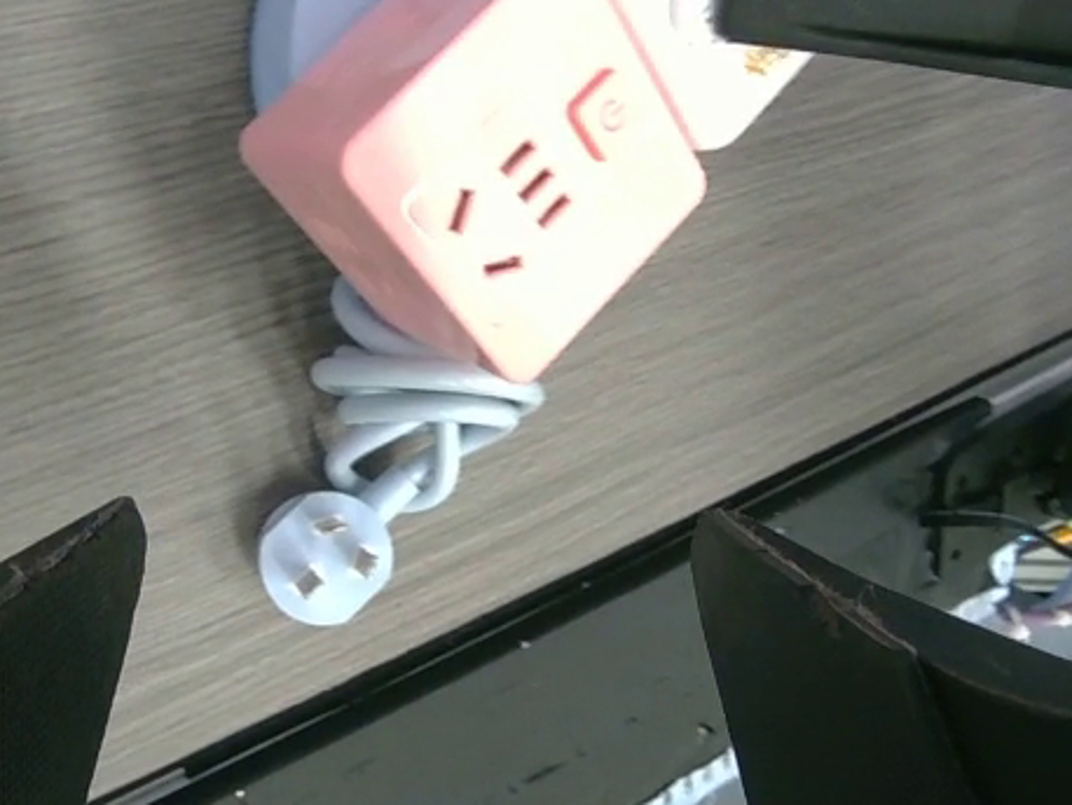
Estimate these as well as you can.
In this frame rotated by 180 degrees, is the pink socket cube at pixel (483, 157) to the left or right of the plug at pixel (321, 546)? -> left
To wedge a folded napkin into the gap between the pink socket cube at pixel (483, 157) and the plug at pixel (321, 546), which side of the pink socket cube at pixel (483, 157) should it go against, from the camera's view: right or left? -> left
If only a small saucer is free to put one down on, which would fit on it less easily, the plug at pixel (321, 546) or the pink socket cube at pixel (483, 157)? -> the pink socket cube
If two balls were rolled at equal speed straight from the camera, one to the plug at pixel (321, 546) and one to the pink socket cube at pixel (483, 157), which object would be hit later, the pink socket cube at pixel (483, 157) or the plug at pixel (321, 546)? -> the plug
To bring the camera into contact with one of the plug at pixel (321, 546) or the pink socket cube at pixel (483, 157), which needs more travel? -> the plug
